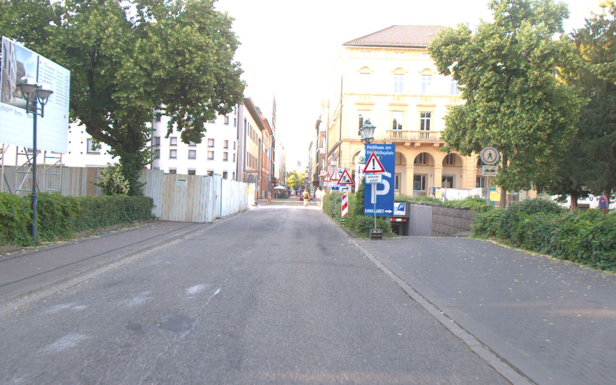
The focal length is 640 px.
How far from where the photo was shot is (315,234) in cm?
2474

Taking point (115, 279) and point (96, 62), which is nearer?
point (115, 279)

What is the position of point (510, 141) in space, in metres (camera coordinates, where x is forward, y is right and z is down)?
(33.54, 10.47, -2.51)

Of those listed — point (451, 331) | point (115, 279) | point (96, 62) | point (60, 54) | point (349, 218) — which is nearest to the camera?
point (451, 331)

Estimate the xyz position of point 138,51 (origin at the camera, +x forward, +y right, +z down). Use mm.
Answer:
(22309, -5942, -4706)

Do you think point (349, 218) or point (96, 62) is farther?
point (349, 218)

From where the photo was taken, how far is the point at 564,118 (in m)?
34.8

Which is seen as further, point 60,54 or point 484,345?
point 60,54

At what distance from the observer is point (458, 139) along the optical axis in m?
38.1

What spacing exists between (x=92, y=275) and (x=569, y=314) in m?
7.95

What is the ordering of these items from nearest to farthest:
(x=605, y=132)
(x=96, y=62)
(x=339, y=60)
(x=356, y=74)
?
(x=96, y=62) → (x=605, y=132) → (x=356, y=74) → (x=339, y=60)

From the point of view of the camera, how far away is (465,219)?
1061 inches

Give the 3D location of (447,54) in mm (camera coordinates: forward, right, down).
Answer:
(35801, 7711, -7294)

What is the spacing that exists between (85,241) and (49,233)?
3.04ft

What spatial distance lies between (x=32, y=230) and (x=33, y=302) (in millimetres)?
7068

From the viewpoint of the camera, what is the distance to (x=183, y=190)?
1117 inches

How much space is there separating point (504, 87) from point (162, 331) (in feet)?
106

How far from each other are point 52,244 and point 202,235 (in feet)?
27.1

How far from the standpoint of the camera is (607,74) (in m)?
17.0

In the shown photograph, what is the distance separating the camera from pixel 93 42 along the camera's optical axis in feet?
72.2

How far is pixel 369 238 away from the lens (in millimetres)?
22518

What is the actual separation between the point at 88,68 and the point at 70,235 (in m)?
8.21

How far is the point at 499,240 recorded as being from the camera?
68.5 ft
